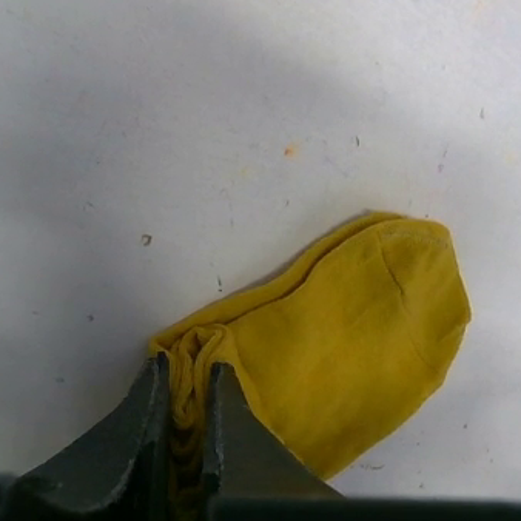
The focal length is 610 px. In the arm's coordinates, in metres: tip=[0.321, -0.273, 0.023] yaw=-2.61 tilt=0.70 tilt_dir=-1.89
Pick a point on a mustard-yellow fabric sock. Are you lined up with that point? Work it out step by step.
Mustard-yellow fabric sock: pixel (339, 346)
Going straight down, the gripper lands at: (175, 355)
Gap right in the picture ≈ 0.051 m
Gap up in the picture ≈ -0.008 m
Picture right, in the arm's axes = (cos(yaw), sin(yaw)) = (cos(-2.61), sin(-2.61)) = (-0.862, -0.507)
Picture up, in the arm's axes = (-sin(yaw), cos(yaw)) = (0.507, -0.862)
Move = gap right × picture right + gap up × picture up = 0.051 × (-0.862, -0.507) + (-0.008) × (0.507, -0.862) = (-0.048, -0.019) m
Goal = tip + move = (0.321, -0.273) + (-0.048, -0.019) = (0.273, -0.292) m
Distance to move = √((-0.048)² + (-0.019)²) = 0.052 m
Lined up (within 0.02 m)? 0.052 ≥ 0.02, so no
